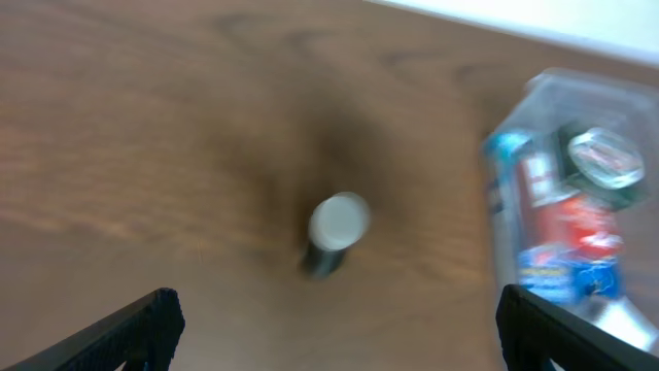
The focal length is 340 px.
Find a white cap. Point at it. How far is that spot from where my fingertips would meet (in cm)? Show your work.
Where the fingertips would meet: at (328, 304), depth ≈ 9.5 cm
White cap: at (340, 217), depth ≈ 20.2 cm
Ahead = object depth - fingertip depth = 20.2 - 9.5 = 10.7 cm
Right of the fingertips ≈ 0.6 cm
Down from the fingertips ≈ -1.5 cm
Straight-line distance = sqrt(ahead^2 + right^2 + down^2) = sqrt(10.7^2 + 0.6^2 + (-1.5)^2) = 10.8 cm
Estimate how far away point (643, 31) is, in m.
0.45
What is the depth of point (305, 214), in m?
0.32
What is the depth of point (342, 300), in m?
0.29
